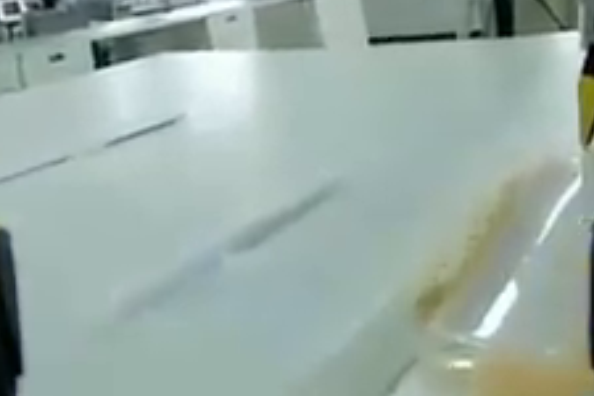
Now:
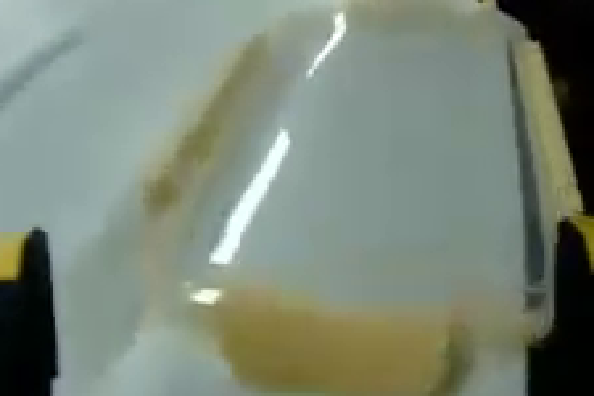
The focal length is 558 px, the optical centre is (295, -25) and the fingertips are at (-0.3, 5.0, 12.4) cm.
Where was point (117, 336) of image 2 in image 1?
out of view
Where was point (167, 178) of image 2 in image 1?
[434, 288]
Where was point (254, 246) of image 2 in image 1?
[508, 330]
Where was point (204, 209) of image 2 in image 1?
[466, 308]
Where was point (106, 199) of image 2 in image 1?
[378, 303]
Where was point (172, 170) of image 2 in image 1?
[439, 282]
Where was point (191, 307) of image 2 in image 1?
[448, 372]
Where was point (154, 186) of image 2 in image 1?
[423, 294]
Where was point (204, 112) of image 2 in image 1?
[464, 241]
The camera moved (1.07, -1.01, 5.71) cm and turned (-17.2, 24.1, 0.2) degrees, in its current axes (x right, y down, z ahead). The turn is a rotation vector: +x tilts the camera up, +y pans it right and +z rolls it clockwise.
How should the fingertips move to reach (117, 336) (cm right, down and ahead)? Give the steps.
Match in image 1: out of view, so can't triangulate
Estimated depth ≈ 14.2 cm
Right of the camera ≈ -5.6 cm
Down from the camera ≈ 11.4 cm
From the fingertips = (right, down, depth) − fingertips = (-5.6, 11.4, 14.2) − (-0.3, 5.0, 12.4) = (-5.3, 6.4, 1.8) cm
Between the fingers? no
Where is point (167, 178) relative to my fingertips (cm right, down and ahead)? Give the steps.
Match in image 1: (434, 288)
Lens distortion: too large to triangulate
Estimated depth ≈ 20.5 cm
Right of the camera ≈ -5.0 cm
Down from the camera ≈ 8.0 cm
From the fingertips = (right, down, depth) − fingertips = (-5.0, 8.0, 20.5) − (-0.3, 5.0, 12.4) = (-4.7, 3.0, 8.1) cm
Between the fingers? no
